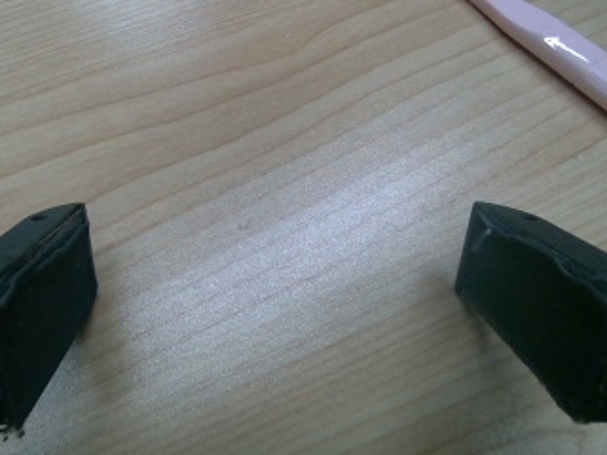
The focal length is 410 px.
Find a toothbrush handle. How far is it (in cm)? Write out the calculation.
Pixel: (577, 65)
Edges: (560, 74), (587, 39)
Size in the image = sqrt((587 - 560)**2 + (74 - 39)**2) = 44 px
True size ~ 1.4 cm
Distance = focal length * true size / size in the image = 410 * 1.4 / 44 = 13.0 cm
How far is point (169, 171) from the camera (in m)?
0.12
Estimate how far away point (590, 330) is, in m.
0.06
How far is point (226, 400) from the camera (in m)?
0.09
